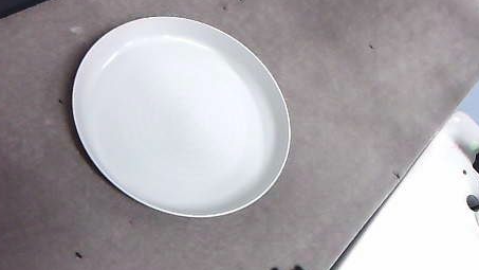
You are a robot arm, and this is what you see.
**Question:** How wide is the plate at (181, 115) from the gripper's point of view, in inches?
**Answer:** 7.4 in.

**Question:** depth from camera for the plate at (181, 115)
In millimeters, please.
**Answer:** 420 mm.

